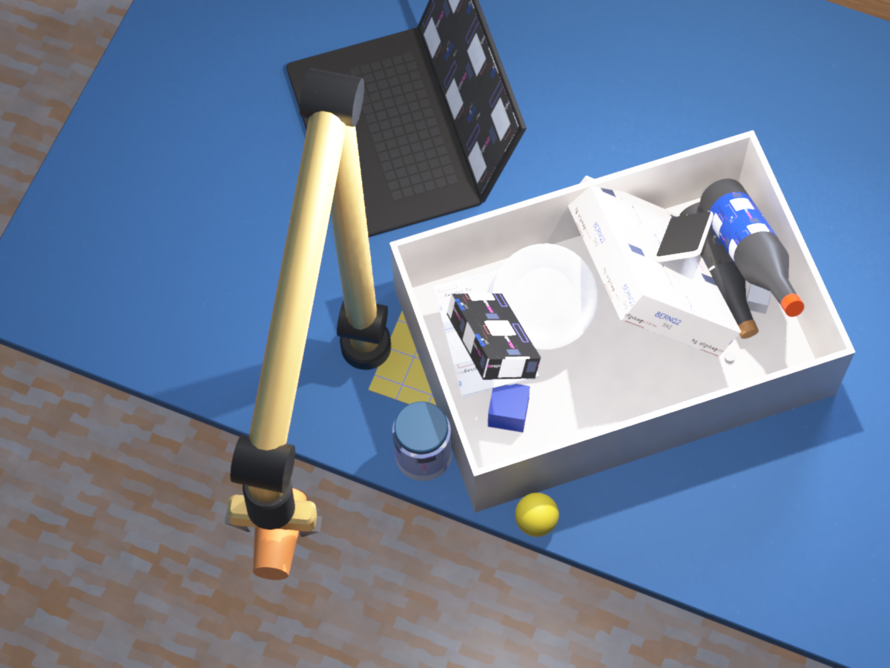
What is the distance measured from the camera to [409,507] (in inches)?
144.11

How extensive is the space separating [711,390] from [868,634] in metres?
0.445

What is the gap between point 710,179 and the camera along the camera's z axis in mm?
3129

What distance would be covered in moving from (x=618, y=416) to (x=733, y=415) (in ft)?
0.599

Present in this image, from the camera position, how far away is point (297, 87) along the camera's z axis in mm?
3268

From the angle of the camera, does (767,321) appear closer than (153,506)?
Yes

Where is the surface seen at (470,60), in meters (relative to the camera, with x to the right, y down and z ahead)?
(0.041, -0.442, 3.130)

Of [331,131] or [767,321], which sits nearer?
[331,131]

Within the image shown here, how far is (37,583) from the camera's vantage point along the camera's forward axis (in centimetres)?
361.5

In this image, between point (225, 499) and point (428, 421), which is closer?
point (428, 421)

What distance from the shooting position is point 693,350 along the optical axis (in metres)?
3.071

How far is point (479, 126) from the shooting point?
3.135m

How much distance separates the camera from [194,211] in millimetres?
3191

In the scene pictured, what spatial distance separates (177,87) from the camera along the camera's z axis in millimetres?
3286

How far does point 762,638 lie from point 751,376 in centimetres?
41.6

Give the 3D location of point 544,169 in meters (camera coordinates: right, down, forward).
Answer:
(0.166, -0.273, 3.210)

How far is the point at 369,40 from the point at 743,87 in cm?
63.9
